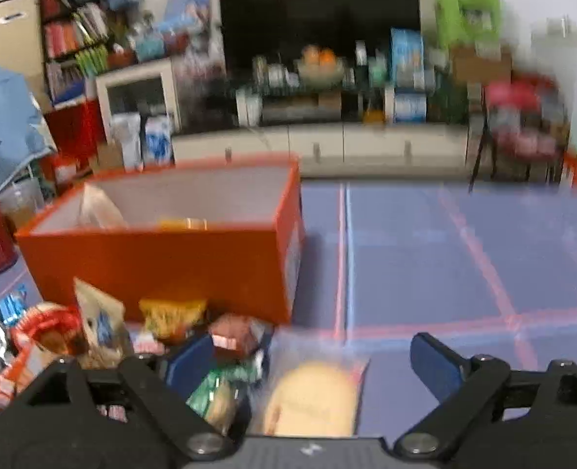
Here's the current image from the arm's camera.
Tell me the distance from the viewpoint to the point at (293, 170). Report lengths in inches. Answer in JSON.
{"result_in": 14.2}
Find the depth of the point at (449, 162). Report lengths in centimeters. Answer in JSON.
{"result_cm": 152.1}
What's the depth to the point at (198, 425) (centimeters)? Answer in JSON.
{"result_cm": 6.1}
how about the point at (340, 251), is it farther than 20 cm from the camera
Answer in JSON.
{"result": true}
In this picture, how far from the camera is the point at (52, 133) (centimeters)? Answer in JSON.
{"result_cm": 168.5}
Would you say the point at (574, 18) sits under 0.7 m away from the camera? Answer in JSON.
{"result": false}
